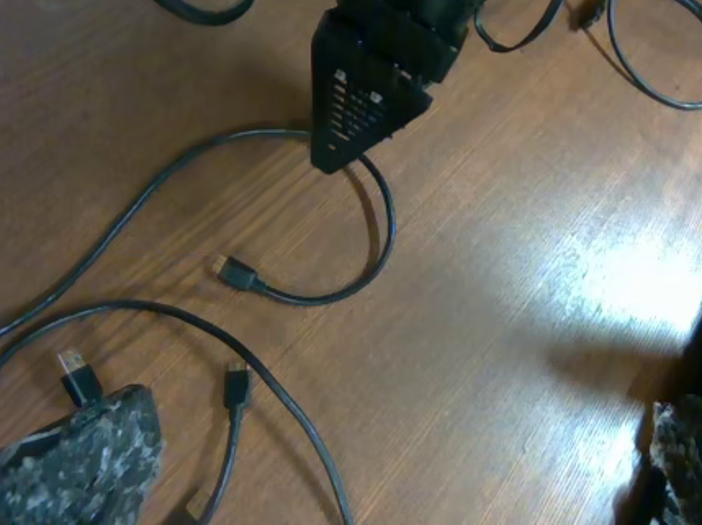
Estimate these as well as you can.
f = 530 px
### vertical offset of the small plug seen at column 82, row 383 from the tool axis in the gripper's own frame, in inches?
Shift 5 in down.

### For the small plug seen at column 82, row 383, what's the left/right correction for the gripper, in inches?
Estimate: 7 in left.

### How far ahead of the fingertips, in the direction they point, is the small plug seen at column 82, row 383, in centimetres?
I'd say 16 cm.

